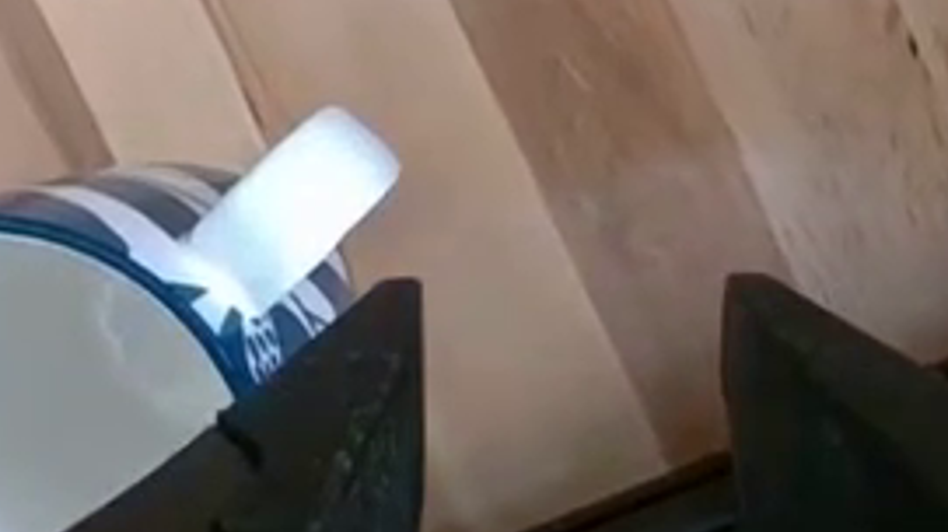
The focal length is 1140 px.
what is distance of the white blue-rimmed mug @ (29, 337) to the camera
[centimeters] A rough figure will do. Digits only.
24
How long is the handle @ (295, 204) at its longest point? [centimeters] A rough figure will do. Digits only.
3
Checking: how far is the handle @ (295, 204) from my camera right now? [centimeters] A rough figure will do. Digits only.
17
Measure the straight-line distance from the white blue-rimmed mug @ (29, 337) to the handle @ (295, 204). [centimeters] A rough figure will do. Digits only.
10
